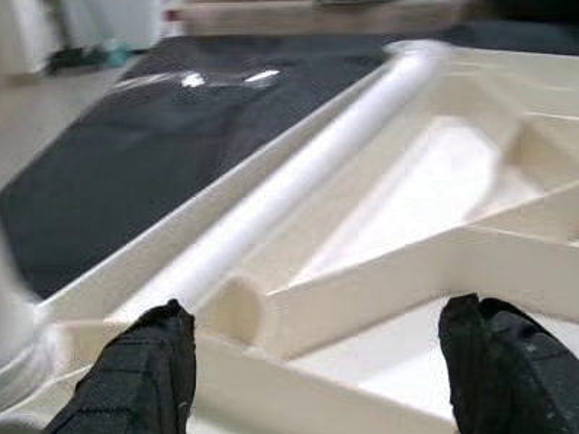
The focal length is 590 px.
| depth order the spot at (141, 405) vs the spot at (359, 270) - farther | The spot at (359, 270). |
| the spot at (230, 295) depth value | 192 mm. |
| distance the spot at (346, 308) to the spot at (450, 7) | 826 mm. |
